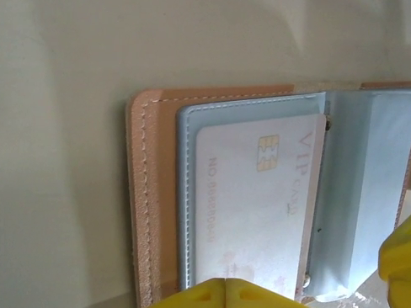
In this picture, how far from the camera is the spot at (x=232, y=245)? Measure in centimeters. ~10.4 centimetres
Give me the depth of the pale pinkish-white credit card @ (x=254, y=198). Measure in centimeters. ~10.5 centimetres
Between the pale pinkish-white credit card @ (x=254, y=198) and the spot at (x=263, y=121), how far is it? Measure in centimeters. ~2.5 centimetres
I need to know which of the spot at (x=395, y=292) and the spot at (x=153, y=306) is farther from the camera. the spot at (x=395, y=292)
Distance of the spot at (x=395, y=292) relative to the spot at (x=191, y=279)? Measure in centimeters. ~6.3 centimetres
